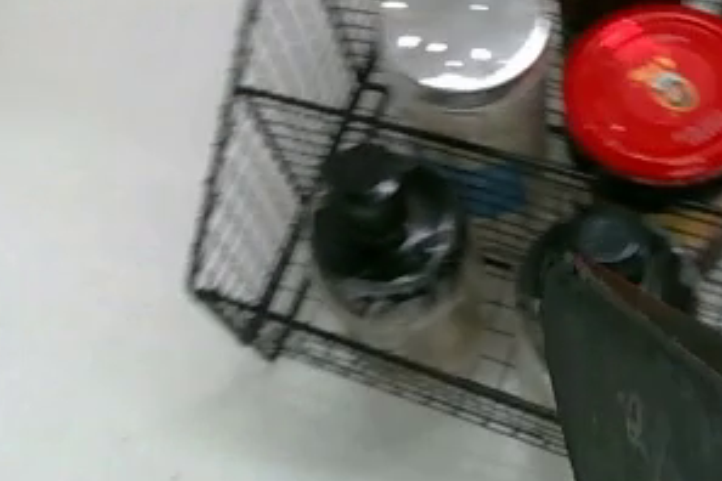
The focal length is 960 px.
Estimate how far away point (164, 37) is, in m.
0.602
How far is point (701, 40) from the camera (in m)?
0.320
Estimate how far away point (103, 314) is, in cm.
52.1
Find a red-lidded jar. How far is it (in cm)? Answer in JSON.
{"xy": [667, 83], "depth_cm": 31.5}
